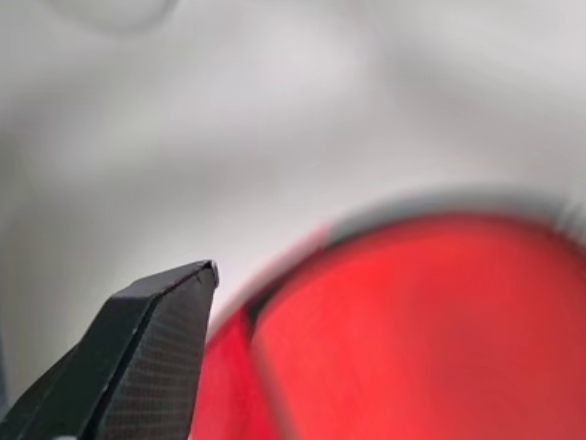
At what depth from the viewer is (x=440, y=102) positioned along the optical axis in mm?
336

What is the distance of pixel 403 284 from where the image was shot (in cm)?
26.2

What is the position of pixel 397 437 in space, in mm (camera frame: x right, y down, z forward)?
(41, 86, 229)

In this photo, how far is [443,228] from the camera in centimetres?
27.4

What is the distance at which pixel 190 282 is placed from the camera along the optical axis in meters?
0.095

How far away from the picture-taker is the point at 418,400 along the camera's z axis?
23.4 centimetres

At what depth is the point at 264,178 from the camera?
327 millimetres

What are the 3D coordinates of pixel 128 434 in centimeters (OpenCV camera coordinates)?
(-1.9, 2.5, 6.9)

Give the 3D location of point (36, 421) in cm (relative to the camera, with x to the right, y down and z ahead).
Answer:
(-2.7, 2.1, 6.4)

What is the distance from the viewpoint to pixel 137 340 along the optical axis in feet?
0.240

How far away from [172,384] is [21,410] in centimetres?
2.1

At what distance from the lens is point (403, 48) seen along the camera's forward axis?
37.2 centimetres

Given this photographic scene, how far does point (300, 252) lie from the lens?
29.0 cm

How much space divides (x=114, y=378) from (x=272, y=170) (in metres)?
0.266
